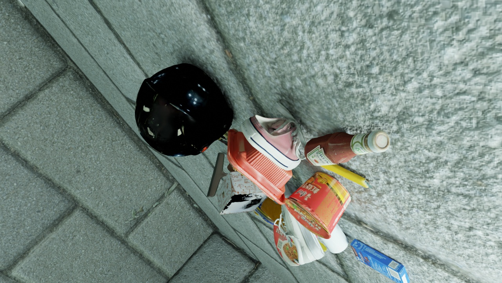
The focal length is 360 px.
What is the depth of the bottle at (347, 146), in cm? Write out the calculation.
Endpoints: (304, 155), (389, 138)
True span ≈ 15.5 cm
Span in pixels = √((389 − 304)² + (155 − 138)²) = 87 px
Distance = focal length × true span / span in pixels = 360 × 15.5 / 87 = 64.1 cm
